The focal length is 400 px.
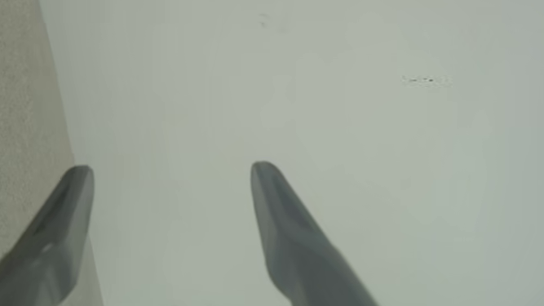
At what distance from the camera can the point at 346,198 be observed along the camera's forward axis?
30.43 inches

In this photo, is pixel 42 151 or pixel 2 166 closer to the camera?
pixel 2 166

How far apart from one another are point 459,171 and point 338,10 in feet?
1.273

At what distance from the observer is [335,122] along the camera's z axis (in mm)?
677

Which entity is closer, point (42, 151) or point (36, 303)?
point (36, 303)

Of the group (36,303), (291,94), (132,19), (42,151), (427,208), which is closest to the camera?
(36,303)

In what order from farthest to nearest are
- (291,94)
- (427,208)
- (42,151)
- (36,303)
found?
(427,208) > (291,94) > (42,151) > (36,303)

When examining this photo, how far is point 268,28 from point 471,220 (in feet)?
1.859

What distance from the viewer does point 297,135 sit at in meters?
0.678

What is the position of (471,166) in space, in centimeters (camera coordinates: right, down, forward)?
(34.5, 2.4, 77.6)

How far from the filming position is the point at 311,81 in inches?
24.69

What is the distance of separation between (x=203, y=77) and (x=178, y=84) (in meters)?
0.040

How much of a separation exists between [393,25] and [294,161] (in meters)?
0.258

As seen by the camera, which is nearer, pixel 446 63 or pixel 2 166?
pixel 2 166

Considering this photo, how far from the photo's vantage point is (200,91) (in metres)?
0.600

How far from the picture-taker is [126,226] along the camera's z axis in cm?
71.9

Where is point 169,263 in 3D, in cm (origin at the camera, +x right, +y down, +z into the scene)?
(-20.9, 22.7, 79.3)

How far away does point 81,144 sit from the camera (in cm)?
60.8

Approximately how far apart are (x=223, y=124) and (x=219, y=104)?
0.035 metres

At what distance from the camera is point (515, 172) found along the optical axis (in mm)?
800

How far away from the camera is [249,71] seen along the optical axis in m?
0.598

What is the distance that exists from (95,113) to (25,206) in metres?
0.353

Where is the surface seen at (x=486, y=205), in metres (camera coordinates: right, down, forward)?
(0.397, 0.098, 0.836)
